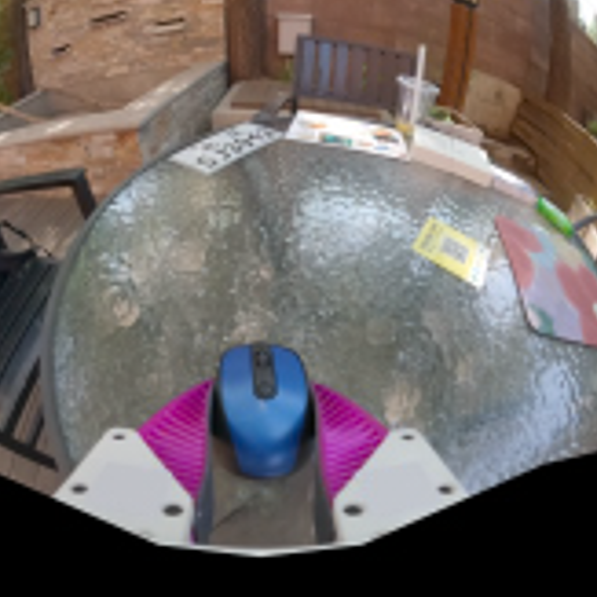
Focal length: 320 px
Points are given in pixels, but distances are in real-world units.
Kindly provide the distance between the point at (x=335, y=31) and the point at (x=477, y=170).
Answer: 118.5 inches
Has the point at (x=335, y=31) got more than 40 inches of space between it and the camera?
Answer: yes
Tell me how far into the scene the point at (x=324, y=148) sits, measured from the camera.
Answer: 18.0 inches
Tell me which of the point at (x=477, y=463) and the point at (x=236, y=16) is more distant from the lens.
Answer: the point at (x=236, y=16)
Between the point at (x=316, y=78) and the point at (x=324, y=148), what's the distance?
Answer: 30.8 inches
